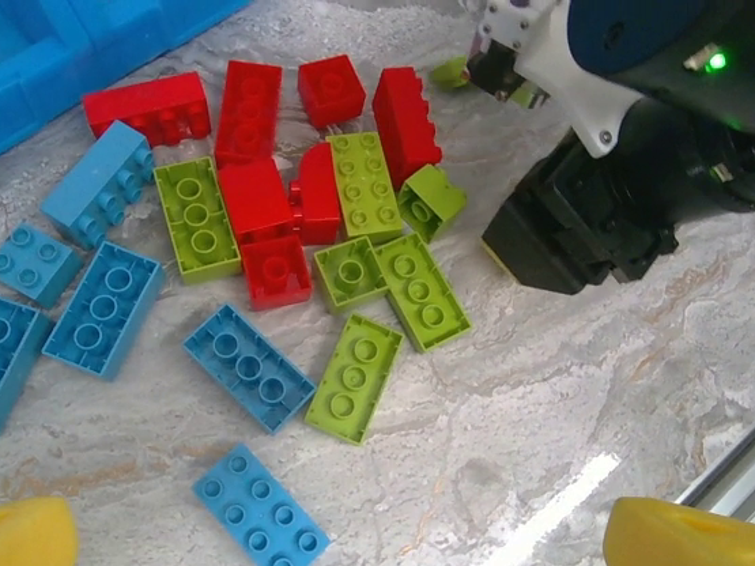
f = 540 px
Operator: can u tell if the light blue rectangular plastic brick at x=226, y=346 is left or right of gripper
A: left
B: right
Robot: A
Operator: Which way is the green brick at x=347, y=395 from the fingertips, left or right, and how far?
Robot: right: 0.5 cm
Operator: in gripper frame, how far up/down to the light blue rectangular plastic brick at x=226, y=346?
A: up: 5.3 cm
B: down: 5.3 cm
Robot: B
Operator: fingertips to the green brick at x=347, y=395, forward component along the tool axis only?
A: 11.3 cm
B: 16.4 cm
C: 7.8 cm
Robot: B
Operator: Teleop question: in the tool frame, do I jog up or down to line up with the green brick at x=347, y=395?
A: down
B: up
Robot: A
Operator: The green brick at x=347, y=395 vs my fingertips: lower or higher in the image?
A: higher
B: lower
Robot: A
